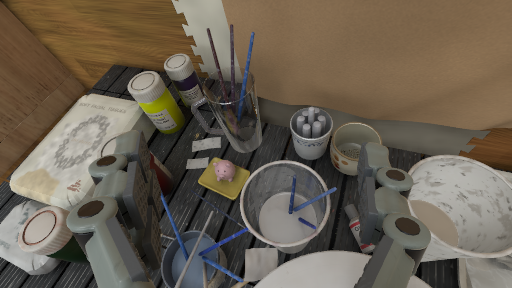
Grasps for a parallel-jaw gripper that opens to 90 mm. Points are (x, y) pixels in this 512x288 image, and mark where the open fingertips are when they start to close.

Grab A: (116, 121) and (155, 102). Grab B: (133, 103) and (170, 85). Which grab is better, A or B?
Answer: B

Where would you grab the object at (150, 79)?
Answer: [[132, 105], [170, 83]]

